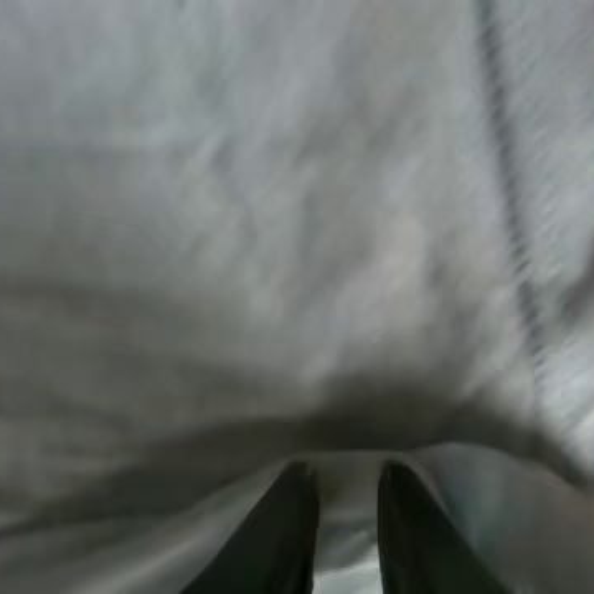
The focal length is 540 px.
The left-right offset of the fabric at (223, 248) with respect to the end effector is 2.1cm to the left.
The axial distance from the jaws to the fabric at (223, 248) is 1.4cm.
